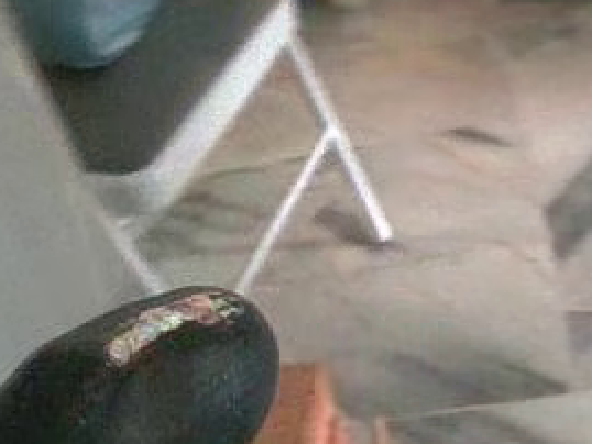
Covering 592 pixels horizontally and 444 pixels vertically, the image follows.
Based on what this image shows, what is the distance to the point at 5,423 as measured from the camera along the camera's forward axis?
72mm

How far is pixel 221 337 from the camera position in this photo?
0.093 metres

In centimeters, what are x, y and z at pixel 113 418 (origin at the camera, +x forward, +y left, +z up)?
(7.3, 1.4, -1.6)

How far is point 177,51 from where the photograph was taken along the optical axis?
955 mm

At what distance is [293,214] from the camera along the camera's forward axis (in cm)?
135.4

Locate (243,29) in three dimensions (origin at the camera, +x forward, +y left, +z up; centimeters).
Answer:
(97.3, 5.2, 19.9)

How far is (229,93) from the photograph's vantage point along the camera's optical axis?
913 mm

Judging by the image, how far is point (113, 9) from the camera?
0.897 metres

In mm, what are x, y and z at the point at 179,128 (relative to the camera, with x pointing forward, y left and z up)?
(851, 102, 83)

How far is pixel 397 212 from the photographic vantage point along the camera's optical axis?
4.297 feet

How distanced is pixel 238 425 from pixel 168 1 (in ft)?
3.232

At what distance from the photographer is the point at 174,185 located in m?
0.836

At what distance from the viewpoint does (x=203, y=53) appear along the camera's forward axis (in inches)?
37.17
